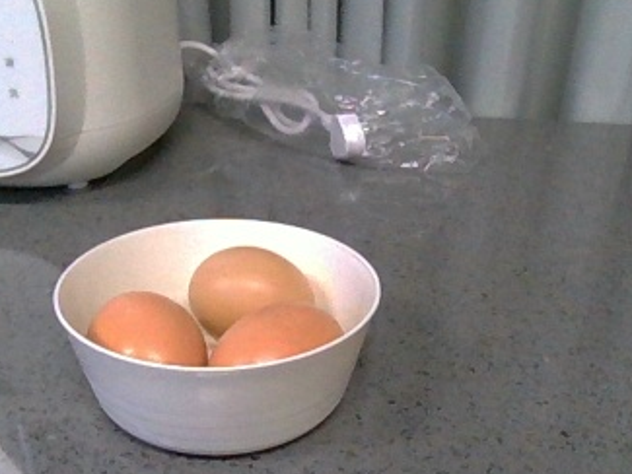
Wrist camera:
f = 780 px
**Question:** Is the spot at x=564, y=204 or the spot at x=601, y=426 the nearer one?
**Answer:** I'd say the spot at x=601, y=426.

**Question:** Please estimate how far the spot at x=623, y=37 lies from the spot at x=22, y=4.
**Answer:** 49.1 cm

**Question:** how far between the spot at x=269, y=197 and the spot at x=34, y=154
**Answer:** Roughly 14.5 cm.

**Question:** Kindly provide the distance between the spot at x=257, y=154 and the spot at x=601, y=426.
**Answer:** Estimated: 35.3 cm.

